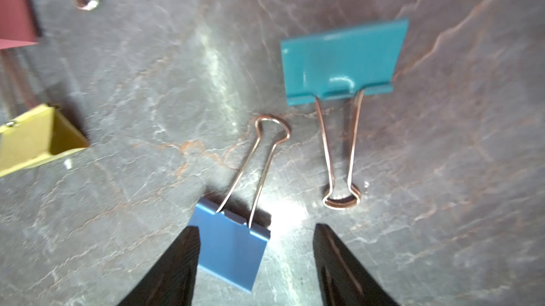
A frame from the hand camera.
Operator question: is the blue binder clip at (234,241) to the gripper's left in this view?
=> yep
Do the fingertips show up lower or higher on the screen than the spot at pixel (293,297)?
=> higher
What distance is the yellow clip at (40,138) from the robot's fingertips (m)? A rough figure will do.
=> 0.14 metres
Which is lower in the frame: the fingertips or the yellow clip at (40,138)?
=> the fingertips
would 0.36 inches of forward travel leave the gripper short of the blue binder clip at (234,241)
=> yep
